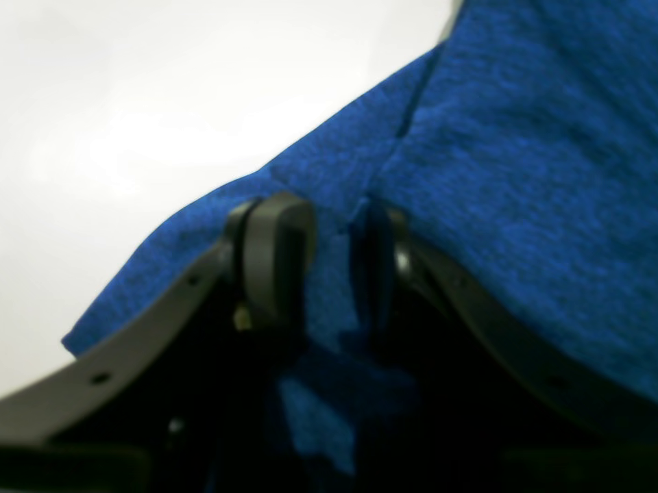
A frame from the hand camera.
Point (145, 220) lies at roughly 11.7 centimetres from the camera.
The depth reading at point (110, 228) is 11.8 centimetres.
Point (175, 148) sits 11.6 centimetres from the camera.
